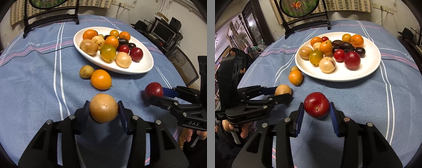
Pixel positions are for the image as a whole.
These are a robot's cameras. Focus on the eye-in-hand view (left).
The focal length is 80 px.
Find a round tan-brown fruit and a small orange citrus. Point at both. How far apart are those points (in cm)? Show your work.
Round tan-brown fruit: at (103, 108), depth: about 9.9 cm
Small orange citrus: at (101, 79), depth: about 13.0 cm
Difference in the image plane: about 3.8 cm
Depth difference = 13.0 - 9.9 = 3.1 cm
Distance = sqrt(difference in the image plane^2 + depth difference^2) = sqrt(3.8^2 + 3.1^2) = 4.9 cm
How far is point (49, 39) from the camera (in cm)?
21.3
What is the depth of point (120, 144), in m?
0.097
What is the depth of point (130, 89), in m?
0.161
